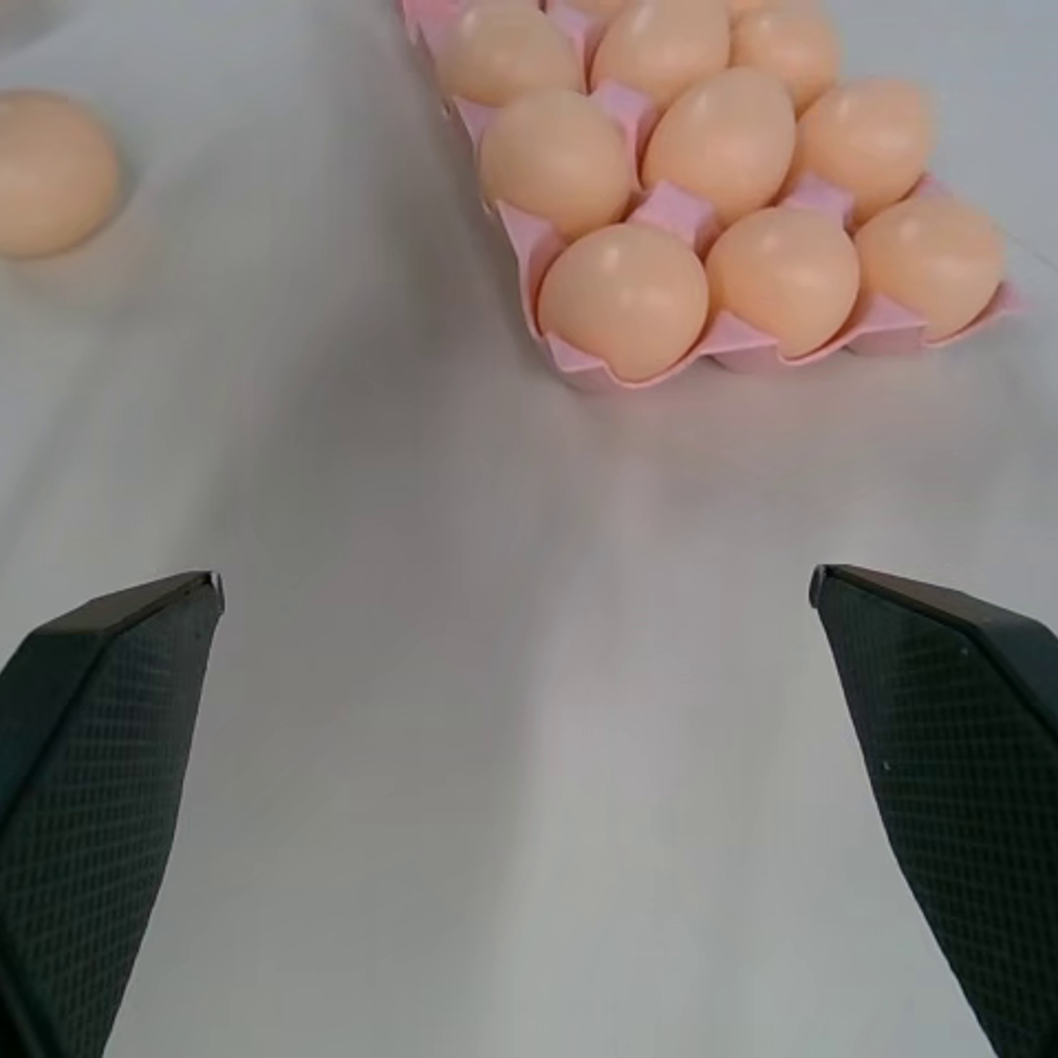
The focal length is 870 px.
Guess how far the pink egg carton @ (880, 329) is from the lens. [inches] About 8.9 inches from the camera.
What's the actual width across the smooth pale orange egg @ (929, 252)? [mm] About 37 millimeters, judging by the image.
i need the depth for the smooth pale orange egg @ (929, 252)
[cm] I'd estimate 22.4 centimeters.
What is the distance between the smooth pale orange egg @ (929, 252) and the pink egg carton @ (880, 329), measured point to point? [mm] About 23 millimeters.
